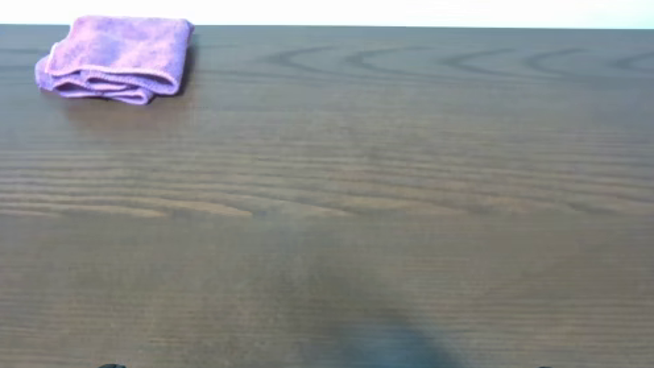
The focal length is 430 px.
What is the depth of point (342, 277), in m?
0.275
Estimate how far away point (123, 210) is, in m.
0.313
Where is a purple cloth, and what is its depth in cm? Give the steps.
Pixel: (115, 61)
Edges: (44, 57), (184, 62)
Size in the image = √((184 - 44)² + (62 - 57)²) = 140 px
Physical size ≈ 13.1 cm
Distance from the camera = focal length · physical size / size in the image = 430 · 13.1 / 140 = 40.2 cm
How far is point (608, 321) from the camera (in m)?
0.256
